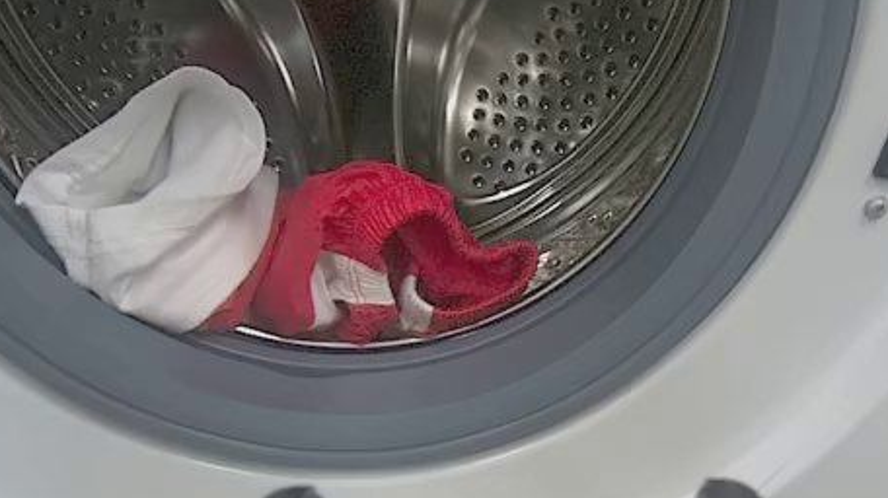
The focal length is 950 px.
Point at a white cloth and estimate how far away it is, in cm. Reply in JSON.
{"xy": [147, 201], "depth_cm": 37.3}
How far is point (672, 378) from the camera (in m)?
0.376
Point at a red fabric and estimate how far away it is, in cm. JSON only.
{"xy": [363, 211], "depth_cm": 38.8}
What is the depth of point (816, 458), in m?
0.383
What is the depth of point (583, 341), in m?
0.366
